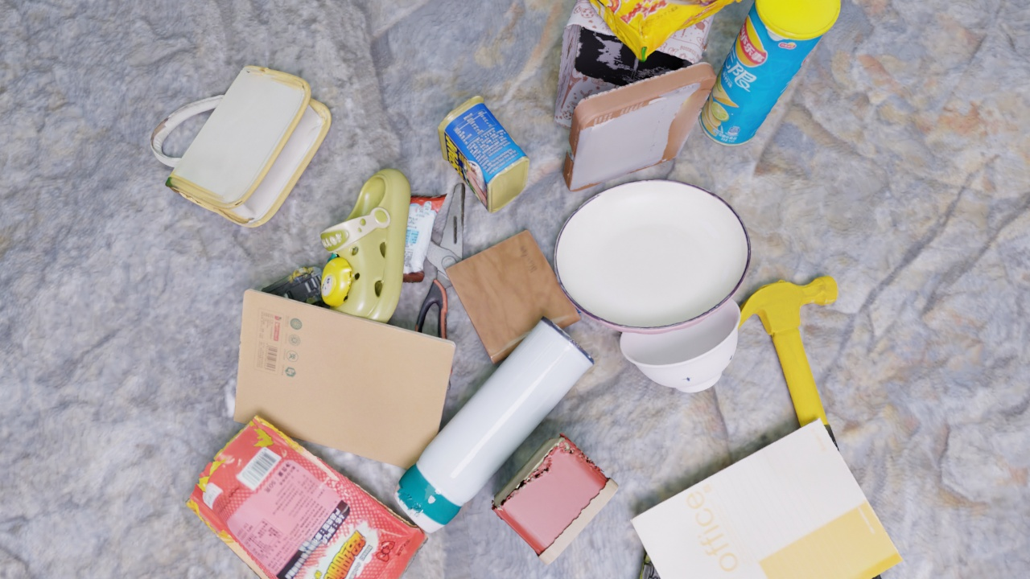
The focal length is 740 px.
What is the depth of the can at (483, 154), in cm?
76.4
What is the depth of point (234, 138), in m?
0.773
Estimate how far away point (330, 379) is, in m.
0.709
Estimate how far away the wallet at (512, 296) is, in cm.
75.3
